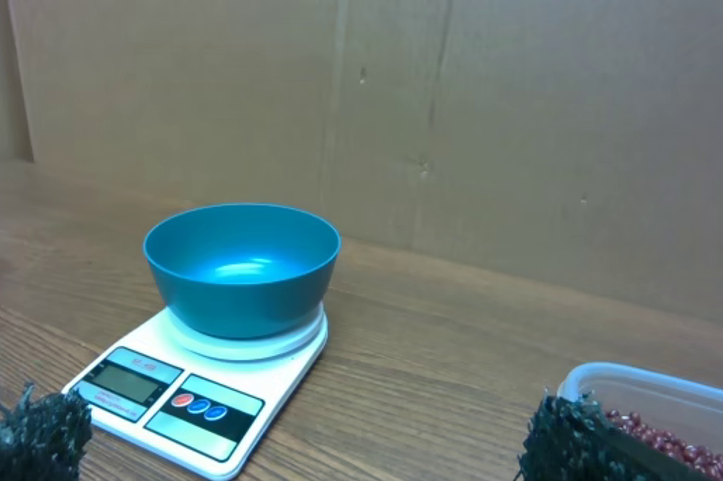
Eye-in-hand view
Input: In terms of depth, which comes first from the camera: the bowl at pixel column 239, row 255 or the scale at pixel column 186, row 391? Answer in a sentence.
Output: Between the bowl at pixel column 239, row 255 and the scale at pixel column 186, row 391, the one more in the foreground is the scale.
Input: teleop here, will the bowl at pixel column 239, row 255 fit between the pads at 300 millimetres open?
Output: Yes.
